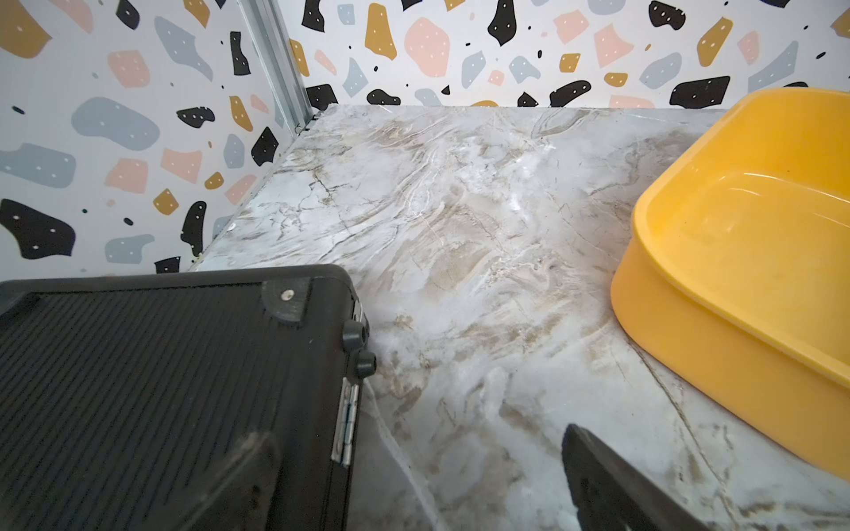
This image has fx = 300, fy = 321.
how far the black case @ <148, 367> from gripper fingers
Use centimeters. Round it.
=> 12 cm.
